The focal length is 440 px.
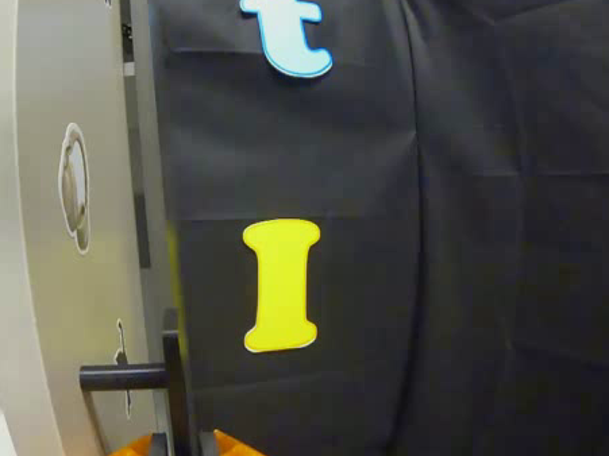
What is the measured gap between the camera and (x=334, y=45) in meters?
0.93

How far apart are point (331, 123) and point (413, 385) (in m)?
0.69

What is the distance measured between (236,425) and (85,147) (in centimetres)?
86.4

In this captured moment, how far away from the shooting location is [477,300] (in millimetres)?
849

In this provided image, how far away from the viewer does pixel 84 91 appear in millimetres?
148

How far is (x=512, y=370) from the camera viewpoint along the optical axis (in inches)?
29.70

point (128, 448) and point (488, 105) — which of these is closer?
point (128, 448)

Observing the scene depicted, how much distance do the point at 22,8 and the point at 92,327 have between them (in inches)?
4.48

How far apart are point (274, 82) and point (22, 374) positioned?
87.5 cm

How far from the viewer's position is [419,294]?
0.98m

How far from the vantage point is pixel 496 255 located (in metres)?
0.82

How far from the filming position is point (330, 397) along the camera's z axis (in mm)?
911

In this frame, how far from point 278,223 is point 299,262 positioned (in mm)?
99

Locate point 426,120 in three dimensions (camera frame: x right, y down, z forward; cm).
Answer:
(29.9, -27.9, 97.4)

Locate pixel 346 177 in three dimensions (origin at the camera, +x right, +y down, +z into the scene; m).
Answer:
(0.092, -0.119, 0.913)

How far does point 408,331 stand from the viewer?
97.0cm

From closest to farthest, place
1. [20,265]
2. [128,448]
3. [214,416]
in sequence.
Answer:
[20,265]
[128,448]
[214,416]

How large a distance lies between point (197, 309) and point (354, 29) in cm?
81.8

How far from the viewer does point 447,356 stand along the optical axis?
2.914 feet

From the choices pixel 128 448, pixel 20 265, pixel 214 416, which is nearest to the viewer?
pixel 20 265

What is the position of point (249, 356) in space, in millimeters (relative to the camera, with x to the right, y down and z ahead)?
(-103, 297, 845)

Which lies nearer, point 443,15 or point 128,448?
point 128,448
